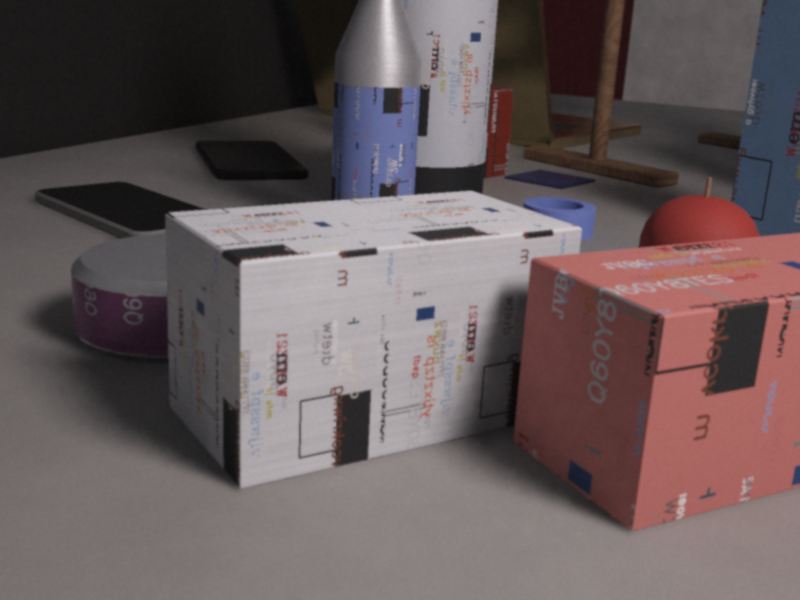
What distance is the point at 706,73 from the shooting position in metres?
2.11

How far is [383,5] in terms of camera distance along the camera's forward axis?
55.7 centimetres

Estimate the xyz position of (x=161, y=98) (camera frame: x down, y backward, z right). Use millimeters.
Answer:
(-212, -1004, -251)

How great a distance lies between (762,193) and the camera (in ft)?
1.99

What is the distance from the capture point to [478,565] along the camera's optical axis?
10.29 inches

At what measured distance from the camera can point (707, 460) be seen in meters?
0.29

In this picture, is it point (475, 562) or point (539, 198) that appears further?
point (539, 198)

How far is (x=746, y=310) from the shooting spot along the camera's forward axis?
276 mm

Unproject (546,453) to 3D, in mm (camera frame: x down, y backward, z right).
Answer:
(51, -316, 49)

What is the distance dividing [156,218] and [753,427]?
40.5 cm

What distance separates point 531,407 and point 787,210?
34.9 centimetres

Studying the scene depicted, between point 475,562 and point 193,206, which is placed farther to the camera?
point 193,206

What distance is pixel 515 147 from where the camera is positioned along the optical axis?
101.3cm

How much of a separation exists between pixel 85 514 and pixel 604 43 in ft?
2.30

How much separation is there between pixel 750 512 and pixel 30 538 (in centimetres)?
21.4

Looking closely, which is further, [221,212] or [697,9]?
[697,9]

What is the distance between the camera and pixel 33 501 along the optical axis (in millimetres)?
281
